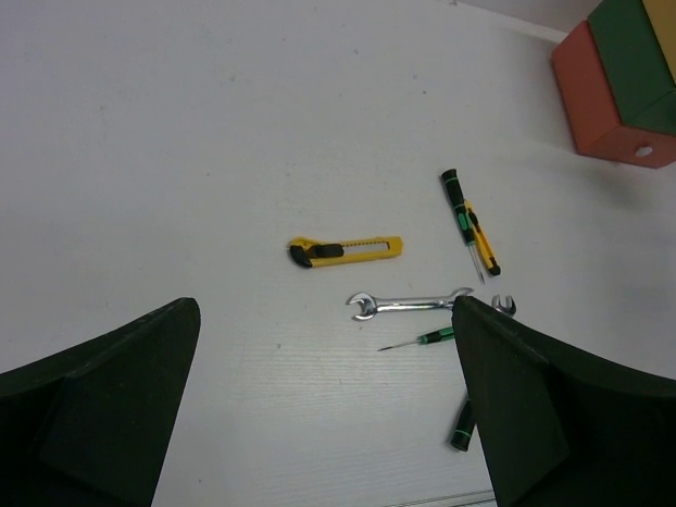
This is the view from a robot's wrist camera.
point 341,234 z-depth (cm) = 45
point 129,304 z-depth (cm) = 36
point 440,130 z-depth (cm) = 55
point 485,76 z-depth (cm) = 62
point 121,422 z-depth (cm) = 10
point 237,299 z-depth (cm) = 39
